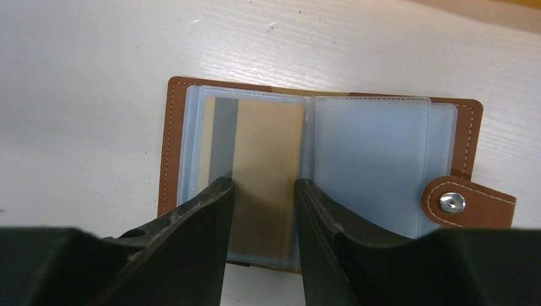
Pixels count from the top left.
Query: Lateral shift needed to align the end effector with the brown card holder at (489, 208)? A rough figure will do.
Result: right by 0.12 metres
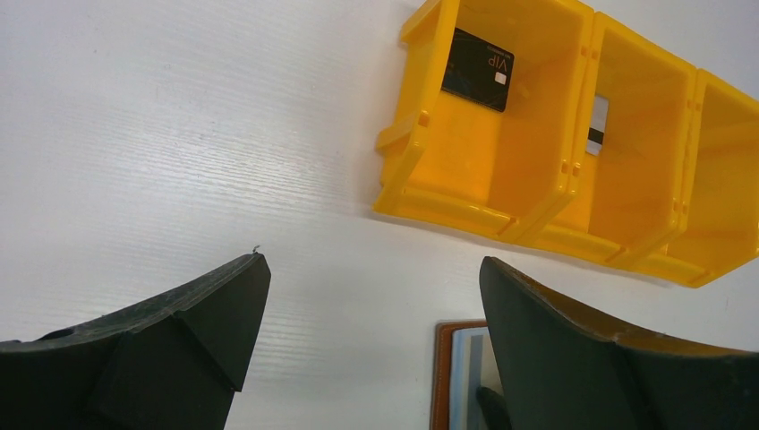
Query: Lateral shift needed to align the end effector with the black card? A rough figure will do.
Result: right by 0.08 metres
